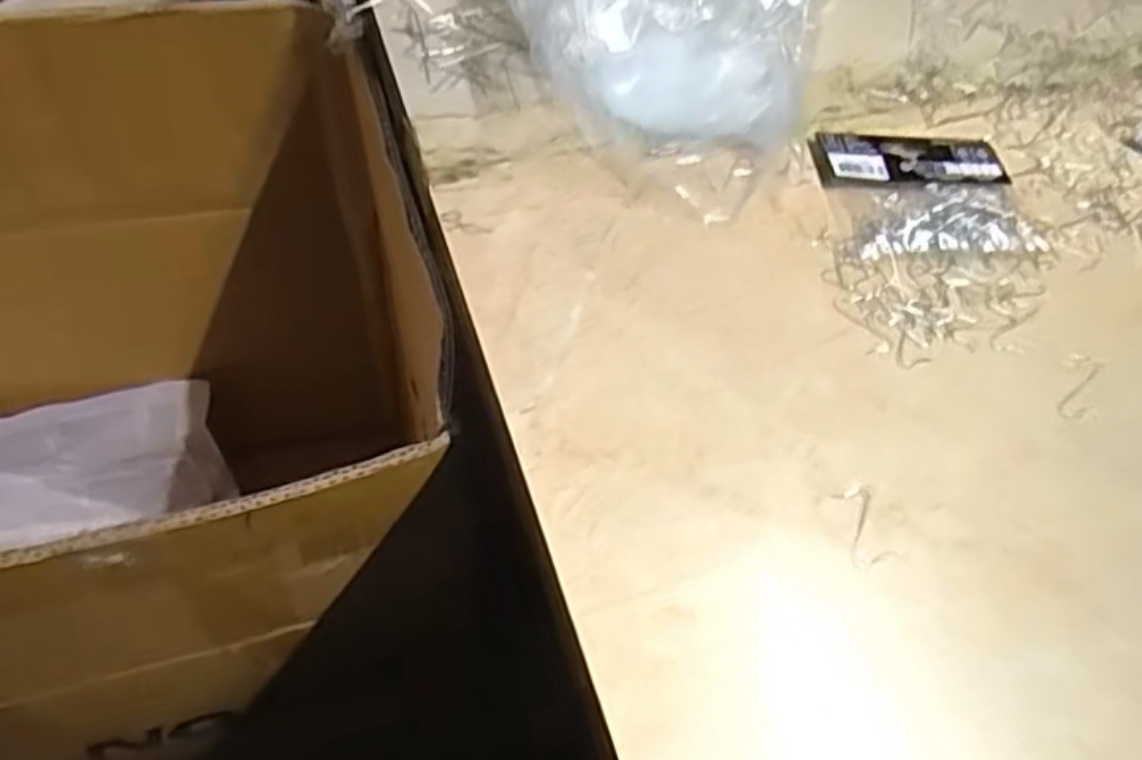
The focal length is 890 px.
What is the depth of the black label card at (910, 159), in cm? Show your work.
Opposite edges: (812, 159), (1000, 159)
Actual size ~ 10.0 cm
Size in pixels = 1000 - 812 = 188 px
Distance = focal length * actual size / size in pixels = 890 * 10.0 / 188 = 47.3 cm
